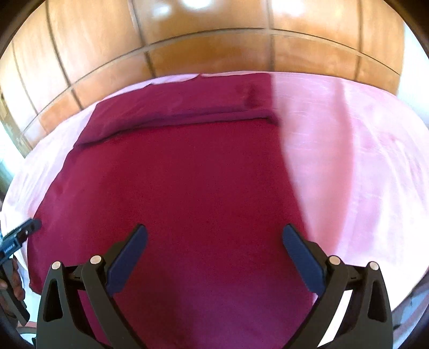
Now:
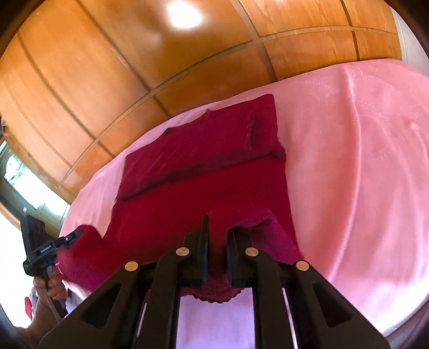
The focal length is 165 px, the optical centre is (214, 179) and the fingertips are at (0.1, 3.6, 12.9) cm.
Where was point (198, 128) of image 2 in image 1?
[186, 85]
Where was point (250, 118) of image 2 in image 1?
[247, 86]
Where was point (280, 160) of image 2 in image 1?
[276, 126]
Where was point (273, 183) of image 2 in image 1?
[269, 143]
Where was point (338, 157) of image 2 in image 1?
[332, 140]
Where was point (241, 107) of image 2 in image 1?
[237, 77]
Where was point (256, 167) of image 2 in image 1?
[250, 125]
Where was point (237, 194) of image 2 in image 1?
[225, 144]
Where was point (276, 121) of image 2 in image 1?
[272, 97]
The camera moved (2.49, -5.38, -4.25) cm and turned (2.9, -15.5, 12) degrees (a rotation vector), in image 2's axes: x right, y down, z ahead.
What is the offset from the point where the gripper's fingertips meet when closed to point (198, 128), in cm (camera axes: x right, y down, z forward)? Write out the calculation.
Same point in image 1: (186, 85)
Lens distortion: too large to triangulate
Depth by eye ≈ 33.6 cm
Right of the camera ≈ -3.3 cm
Down from the camera ≈ -10.8 cm
Offset = (right, down, depth) - fingertips = (-3.3, -10.8, 33.6) - (0.1, 3.6, 12.9) = (-3.4, -14.4, 20.7) cm
Between the fingers? no
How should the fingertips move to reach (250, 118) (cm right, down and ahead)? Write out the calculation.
Same point in image 1: (247, 86)
Lens distortion: too large to triangulate
Depth by eye ≈ 28.0 cm
Right of the camera ≈ 6.6 cm
Down from the camera ≈ -11.0 cm
Offset = (right, down, depth) - fingertips = (6.6, -11.0, 28.0) - (0.1, 3.6, 12.9) = (6.5, -14.6, 15.1) cm
Between the fingers? no
